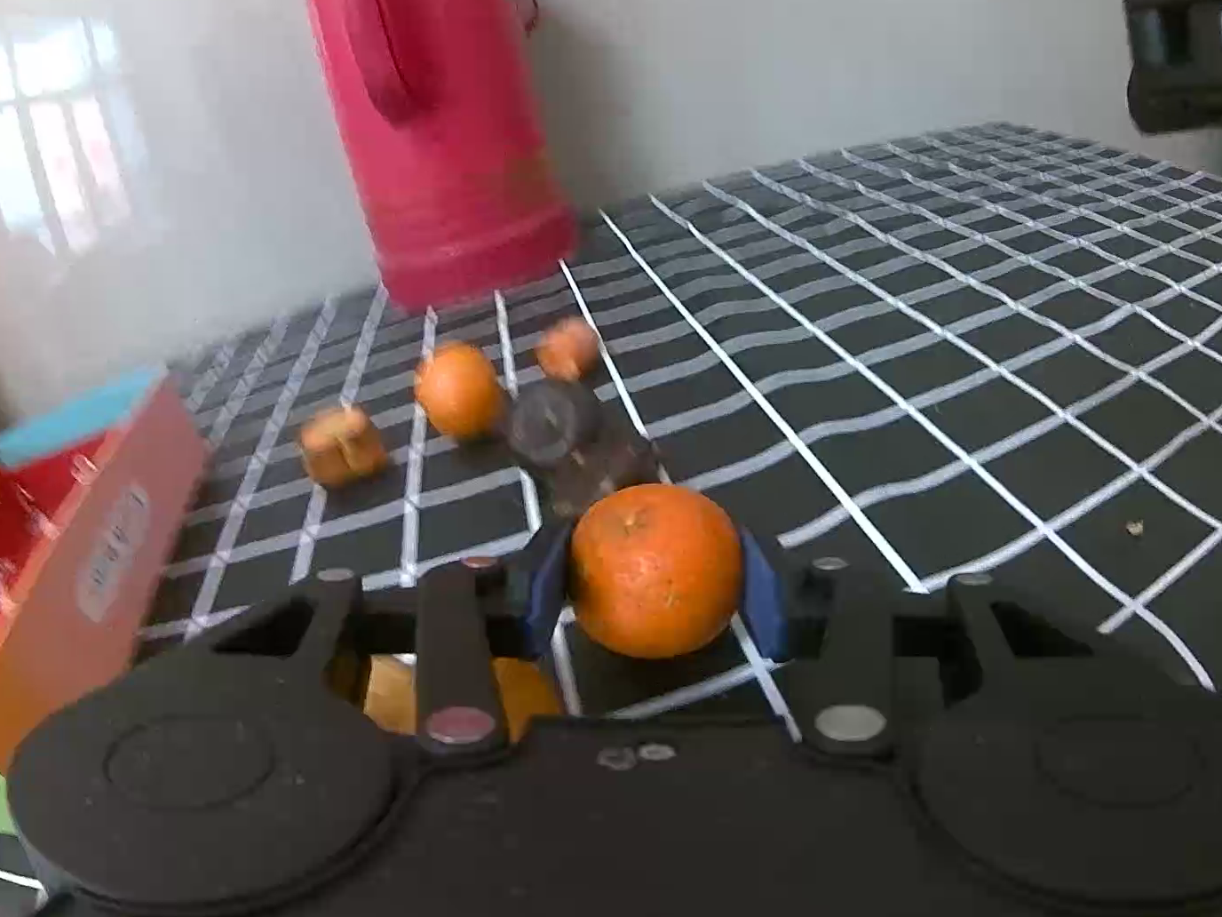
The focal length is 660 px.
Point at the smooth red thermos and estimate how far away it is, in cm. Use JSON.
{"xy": [426, 78], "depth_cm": 34.9}
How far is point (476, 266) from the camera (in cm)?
41.0
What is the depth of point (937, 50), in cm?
58.0
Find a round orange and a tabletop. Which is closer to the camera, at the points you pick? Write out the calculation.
Round orange: at (654, 569), depth ≈ 12.1 cm
Tabletop: at (986, 345), depth ≈ 25.5 cm
Comparison: 12.1 < 25.5
Closer: round orange
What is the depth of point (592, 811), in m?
0.049
